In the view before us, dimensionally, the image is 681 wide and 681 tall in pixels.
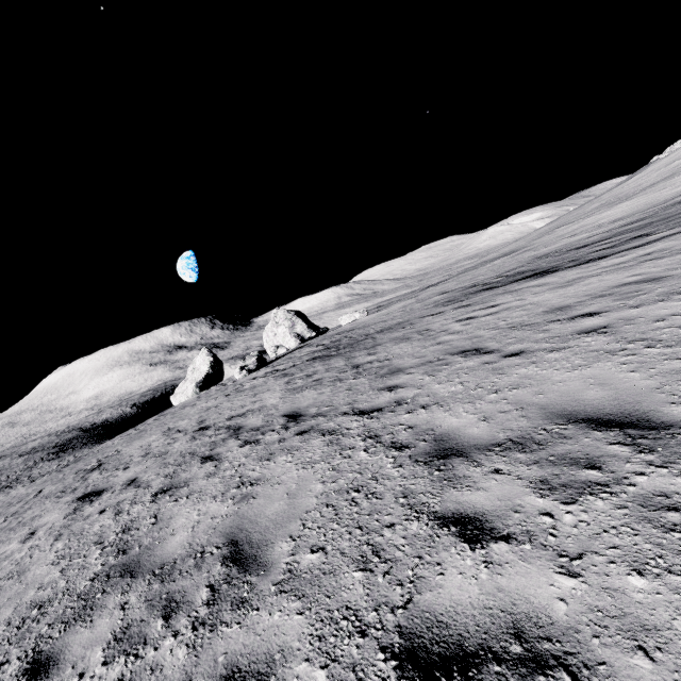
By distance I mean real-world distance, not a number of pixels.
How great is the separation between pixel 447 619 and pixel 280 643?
123cm

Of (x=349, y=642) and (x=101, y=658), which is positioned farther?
(x=101, y=658)

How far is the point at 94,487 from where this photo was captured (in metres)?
8.92

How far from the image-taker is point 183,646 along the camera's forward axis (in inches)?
110

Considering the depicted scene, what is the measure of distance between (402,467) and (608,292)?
22.6ft

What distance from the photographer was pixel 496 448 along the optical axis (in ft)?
12.3

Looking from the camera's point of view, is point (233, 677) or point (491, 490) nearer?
point (233, 677)

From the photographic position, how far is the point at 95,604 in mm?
3773

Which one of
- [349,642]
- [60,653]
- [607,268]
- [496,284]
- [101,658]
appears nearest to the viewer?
[349,642]

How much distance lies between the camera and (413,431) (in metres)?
4.83

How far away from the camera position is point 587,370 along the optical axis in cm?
464

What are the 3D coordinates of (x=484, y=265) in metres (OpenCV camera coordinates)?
(12.62, -6.56, 29.80)

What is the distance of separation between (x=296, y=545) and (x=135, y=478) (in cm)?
640

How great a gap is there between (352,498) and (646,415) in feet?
10.2

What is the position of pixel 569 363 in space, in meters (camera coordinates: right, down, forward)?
(3.40, 0.34, 5.05)

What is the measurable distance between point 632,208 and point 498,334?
23080mm

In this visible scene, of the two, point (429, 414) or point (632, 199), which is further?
point (632, 199)

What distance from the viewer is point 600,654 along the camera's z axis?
1.78 meters

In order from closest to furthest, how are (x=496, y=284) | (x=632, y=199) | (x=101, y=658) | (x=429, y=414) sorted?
1. (x=101, y=658)
2. (x=429, y=414)
3. (x=496, y=284)
4. (x=632, y=199)

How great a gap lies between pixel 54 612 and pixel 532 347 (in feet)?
25.5

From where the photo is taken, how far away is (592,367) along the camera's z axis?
4.69m

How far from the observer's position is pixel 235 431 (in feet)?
27.9

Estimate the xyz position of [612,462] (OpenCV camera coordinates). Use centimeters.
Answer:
(238, 107, 298)
